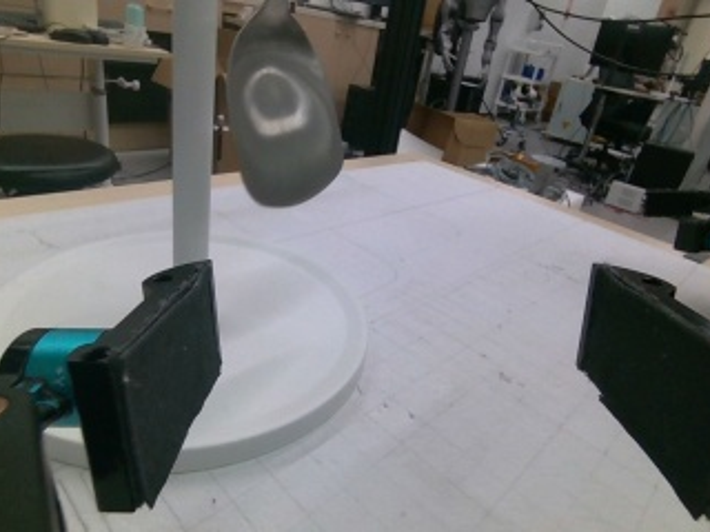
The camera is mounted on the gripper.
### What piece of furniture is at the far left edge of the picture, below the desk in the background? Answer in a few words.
a round black stool

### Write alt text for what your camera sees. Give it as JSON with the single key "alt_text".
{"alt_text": "A metal utensil hangs beside a white pole on a round white base, seen between two black gripper fingers above a white tabletop in a cluttered lab."}

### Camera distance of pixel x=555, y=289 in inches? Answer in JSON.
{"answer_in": 16.2}

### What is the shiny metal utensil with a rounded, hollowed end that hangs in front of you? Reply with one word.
Spoon

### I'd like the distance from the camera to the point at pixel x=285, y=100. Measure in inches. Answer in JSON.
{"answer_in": 8.6}

